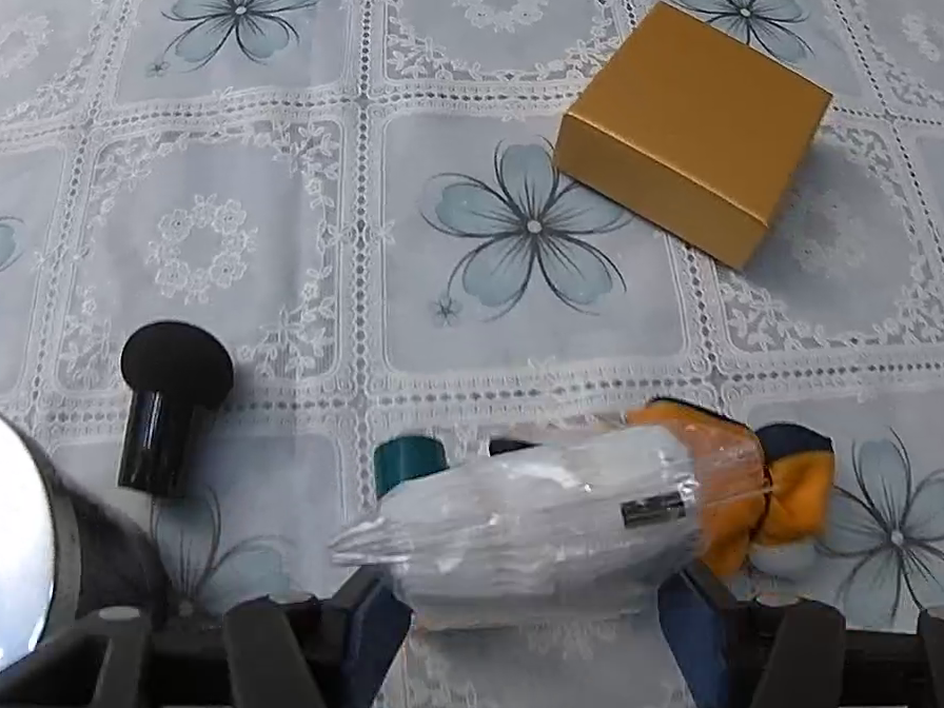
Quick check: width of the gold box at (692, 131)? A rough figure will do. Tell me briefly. 3 in or so.
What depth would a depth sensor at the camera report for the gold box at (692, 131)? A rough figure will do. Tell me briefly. About 11 in.
